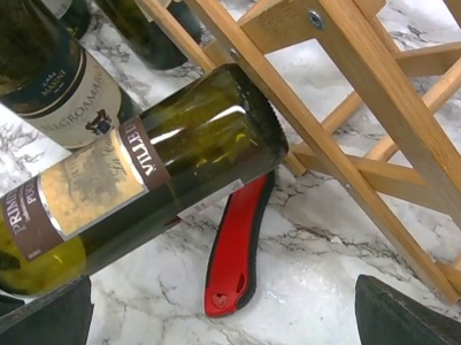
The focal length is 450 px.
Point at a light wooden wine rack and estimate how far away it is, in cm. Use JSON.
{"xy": [325, 0], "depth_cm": 13.6}
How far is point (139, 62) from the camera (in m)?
0.478
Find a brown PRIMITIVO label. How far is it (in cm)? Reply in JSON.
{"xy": [101, 178], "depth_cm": 26.3}
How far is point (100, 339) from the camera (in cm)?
39.4
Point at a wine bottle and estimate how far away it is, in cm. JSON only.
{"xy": [147, 40], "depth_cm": 42.6}
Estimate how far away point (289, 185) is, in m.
0.384
